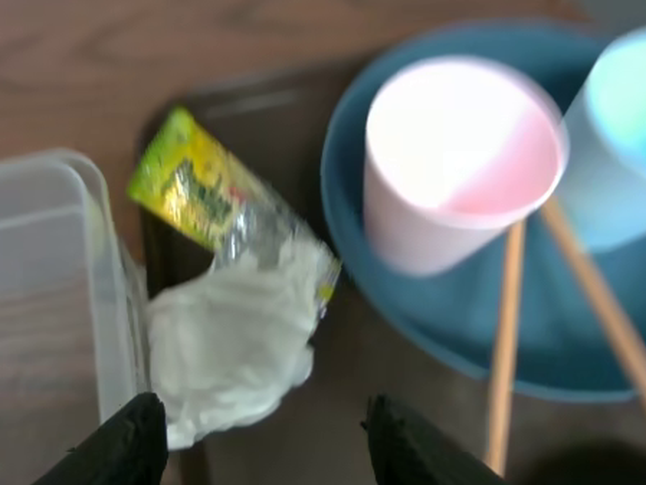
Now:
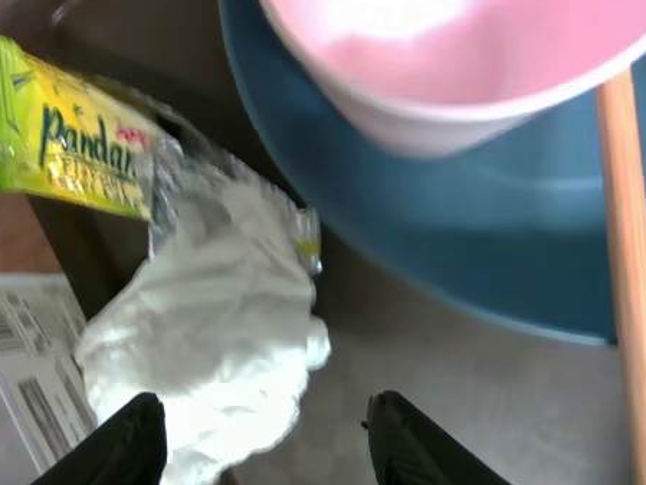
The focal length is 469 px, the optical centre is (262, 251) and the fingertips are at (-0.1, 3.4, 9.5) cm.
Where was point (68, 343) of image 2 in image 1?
[142, 300]
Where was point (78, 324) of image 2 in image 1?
[145, 294]
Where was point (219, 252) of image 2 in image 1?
[265, 280]
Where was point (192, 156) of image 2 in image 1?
[272, 216]
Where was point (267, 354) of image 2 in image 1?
[273, 356]
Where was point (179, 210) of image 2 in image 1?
[245, 249]
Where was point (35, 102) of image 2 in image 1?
[180, 153]
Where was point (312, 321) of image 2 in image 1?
[307, 348]
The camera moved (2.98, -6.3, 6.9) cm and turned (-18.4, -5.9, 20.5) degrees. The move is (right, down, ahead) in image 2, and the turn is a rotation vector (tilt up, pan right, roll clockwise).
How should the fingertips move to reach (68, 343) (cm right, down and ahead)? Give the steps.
In image 1: (142, 300)
Lens distortion: small
Without the rotation = (142, 300) rotated by (18.4, 5.9, -20.5) degrees = (189, 182)
Shift in y = 182 - 343 = -161 px
Pixels from centre = 182 - 251 = -69 px
Depth = (focal length · move down - pixels from centre · move ahead) / shift = (469 · (-6.3) - (-69) · 6.9) / (-161) = (-2954.7 - (-476.1)) / (-161) = -2478.6 / (-161) = 15.4 cm
Right of the camera = (x - centre x) · depth / focal length = (68 - 262) · 15.4 / 469 = -6.4 cm
Down from the camera = (y - centre y) · depth / focal length = (343 - 251) · 15.4 / 469 = 3.0 cm
Offset = (right, down, depth) - fingertips = (-6.4, 3.0, 15.4) - (-0.1, 3.4, 9.5) = (-6.3, -0.4, 5.9) cm
If I closed now, would that point be between the fingertips? no
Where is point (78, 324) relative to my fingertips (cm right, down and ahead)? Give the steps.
In image 1: (145, 294)
Lens distortion: small
Without the rotation = (145, 294) rotated by (18.4, 5.9, -20.5) degrees = (189, 175)
Shift in y = 175 - 324 = -149 px
Pixels from centre = 175 - 251 = -76 px
Depth = (focal length · move down - pixels from centre · move ahead) / shift = (469 · (-6.3) - (-76) · 6.9) / (-149) = (-2954.7 - (-524.4)) / (-149) = -2430.3 / (-149) = 16.3 cm
Right of the camera = (x - centre x) · depth / focal length = (78 - 262) · 16.3 / 469 = -6.4 cm
Down from the camera = (y - centre y) · depth / focal length = (324 - 251) · 16.3 / 469 = 2.5 cm
Offset = (right, down, depth) - fingertips = (-6.4, 2.5, 16.3) - (-0.1, 3.4, 9.5) = (-6.3, -0.9, 6.8) cm
If I closed now, would that point be between the fingertips? no
